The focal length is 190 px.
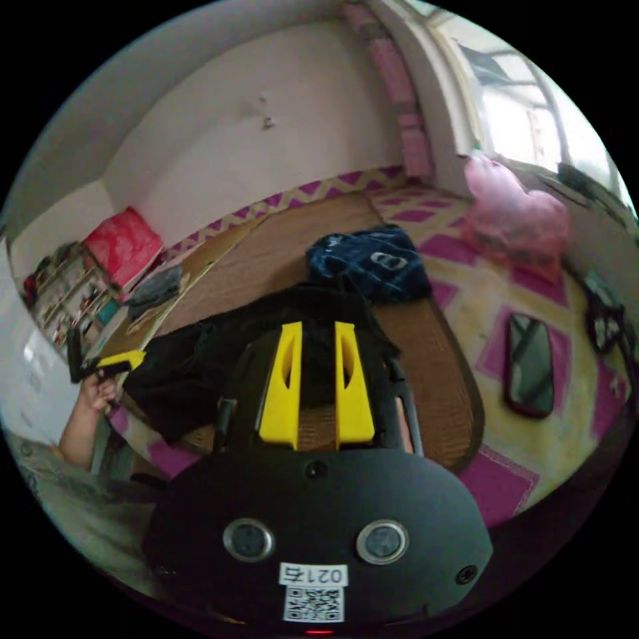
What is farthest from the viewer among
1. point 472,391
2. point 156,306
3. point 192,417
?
point 156,306

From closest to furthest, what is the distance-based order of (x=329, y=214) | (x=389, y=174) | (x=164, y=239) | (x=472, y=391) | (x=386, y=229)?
(x=472, y=391) → (x=386, y=229) → (x=329, y=214) → (x=389, y=174) → (x=164, y=239)

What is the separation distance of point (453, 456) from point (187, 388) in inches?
18.54

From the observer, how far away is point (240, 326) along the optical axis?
0.42 metres

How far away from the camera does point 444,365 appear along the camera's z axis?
0.25 metres

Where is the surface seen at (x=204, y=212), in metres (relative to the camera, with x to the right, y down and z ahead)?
(-1.446, -1.397, 1.821)

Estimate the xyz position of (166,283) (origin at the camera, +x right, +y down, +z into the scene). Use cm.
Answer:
(-80.4, -21.8, 77.0)

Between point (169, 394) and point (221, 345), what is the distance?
0.17 m

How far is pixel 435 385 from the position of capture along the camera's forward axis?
237mm

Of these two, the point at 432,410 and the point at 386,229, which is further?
the point at 386,229

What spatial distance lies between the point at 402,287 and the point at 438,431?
26.9 centimetres

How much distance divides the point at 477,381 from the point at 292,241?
901 millimetres

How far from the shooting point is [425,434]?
195mm

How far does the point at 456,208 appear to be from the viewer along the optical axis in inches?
29.45

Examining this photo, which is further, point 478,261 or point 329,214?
point 329,214

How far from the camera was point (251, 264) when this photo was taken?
80.0 centimetres

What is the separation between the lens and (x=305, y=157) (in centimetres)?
141.3

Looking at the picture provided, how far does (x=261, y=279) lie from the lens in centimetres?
64.5

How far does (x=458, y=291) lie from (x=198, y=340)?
65.9 centimetres

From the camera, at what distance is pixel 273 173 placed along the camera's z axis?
1.54 metres

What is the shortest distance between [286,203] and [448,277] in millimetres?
1927

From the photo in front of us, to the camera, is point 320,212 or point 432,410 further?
point 320,212

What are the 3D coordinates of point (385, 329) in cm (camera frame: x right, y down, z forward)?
(12.0, 0.7, 34.2)
